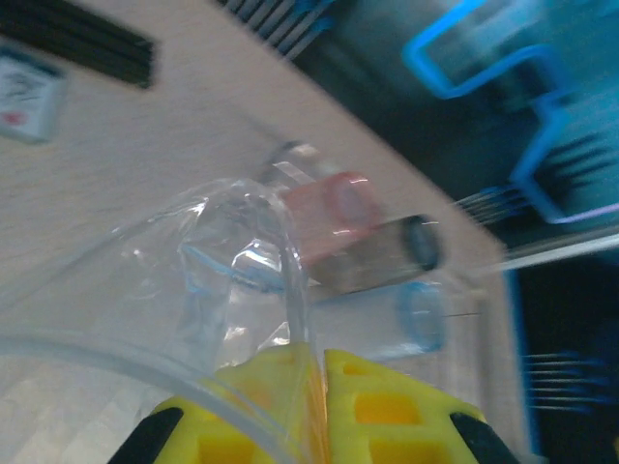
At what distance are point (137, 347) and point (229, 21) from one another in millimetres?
456

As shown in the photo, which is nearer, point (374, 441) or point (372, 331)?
point (374, 441)

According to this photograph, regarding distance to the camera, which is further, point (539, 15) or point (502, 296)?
point (502, 296)

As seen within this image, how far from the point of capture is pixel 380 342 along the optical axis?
1.120 feet

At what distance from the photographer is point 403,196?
2.349 feet

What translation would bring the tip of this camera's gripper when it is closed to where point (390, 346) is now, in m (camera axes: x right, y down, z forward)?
(0.072, 0.070, 0.247)

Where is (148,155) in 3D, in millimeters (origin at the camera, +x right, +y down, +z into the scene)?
(-168, -80, 391)

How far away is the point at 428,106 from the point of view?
2.102 feet

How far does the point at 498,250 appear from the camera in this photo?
37.61 inches

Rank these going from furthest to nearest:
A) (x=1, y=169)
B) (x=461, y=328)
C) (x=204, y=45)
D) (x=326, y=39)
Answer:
(x=461, y=328), (x=326, y=39), (x=204, y=45), (x=1, y=169)

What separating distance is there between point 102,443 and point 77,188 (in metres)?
0.212

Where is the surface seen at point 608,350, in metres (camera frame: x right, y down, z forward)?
(0.623, 0.247, 0.775)

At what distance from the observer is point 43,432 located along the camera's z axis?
0.266 m

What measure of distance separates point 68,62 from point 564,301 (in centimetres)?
103.6

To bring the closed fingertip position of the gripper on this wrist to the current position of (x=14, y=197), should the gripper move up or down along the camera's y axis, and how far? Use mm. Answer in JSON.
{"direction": "up", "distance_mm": 62}

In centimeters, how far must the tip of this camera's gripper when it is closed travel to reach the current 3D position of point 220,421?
3.5

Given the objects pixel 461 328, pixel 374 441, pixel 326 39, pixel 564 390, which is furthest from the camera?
pixel 564 390

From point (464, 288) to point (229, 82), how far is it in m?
0.594

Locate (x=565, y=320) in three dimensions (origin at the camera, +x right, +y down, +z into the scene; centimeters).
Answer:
(59.0, 20.5, 86.0)

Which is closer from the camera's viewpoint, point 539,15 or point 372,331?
point 372,331

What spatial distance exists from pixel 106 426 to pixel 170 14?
0.460m

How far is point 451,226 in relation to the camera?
2.672 feet

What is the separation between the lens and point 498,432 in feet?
2.269

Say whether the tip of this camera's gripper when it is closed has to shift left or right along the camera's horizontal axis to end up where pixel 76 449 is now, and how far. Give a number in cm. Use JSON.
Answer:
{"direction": "left", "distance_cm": 17.3}

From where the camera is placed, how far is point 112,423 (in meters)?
0.294

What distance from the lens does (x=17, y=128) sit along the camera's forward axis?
0.308 metres

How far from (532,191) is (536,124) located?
19.8 cm
